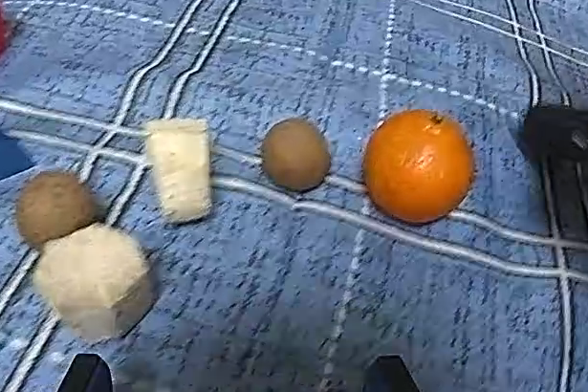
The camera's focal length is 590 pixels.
(1) Would you mind estimating how wide the small brown fruit near (295, 153) is in cm?
Solution: 2.1 centimetres
(2) Estimate the camera's range to the small brown fruit near (295, 153). (Unit: cm)
Solution: 17.3 centimetres
